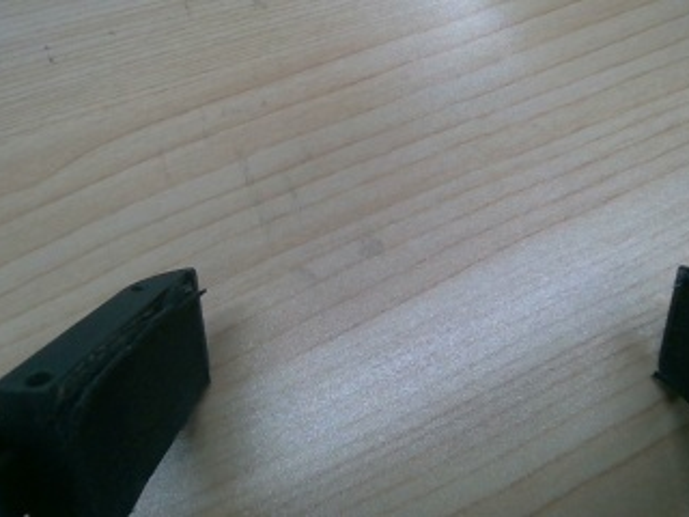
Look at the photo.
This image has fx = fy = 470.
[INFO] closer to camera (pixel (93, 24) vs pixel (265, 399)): pixel (265, 399)
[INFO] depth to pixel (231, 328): 10 centimetres
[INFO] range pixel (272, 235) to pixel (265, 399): 4 centimetres
